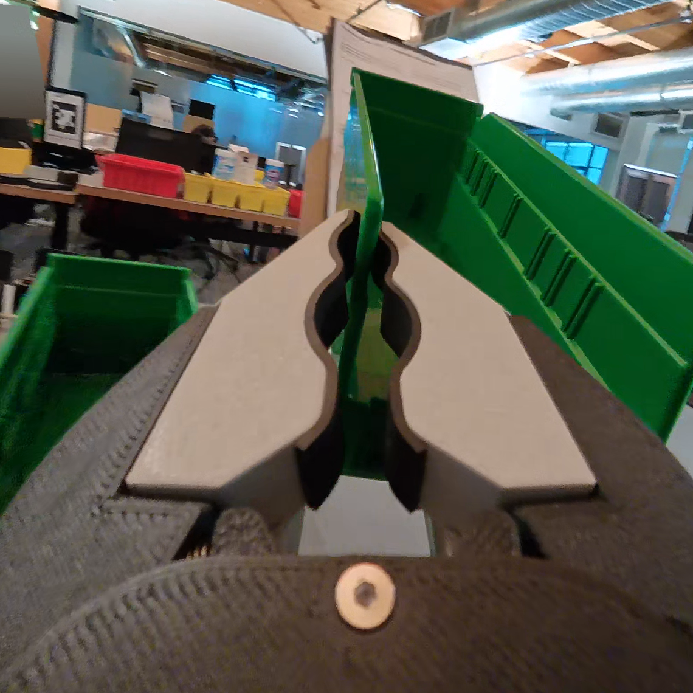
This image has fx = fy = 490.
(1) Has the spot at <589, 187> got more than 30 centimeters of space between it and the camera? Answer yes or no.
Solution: no
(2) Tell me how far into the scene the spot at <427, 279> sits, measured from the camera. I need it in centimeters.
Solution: approx. 10.2 centimeters
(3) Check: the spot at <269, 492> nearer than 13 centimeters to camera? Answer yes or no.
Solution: yes
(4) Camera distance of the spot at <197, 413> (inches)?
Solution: approx. 3.1 inches
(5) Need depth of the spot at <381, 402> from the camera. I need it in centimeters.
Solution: approx. 14.0 centimeters
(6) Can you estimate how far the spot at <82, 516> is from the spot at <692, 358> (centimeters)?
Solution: approx. 15.0 centimeters
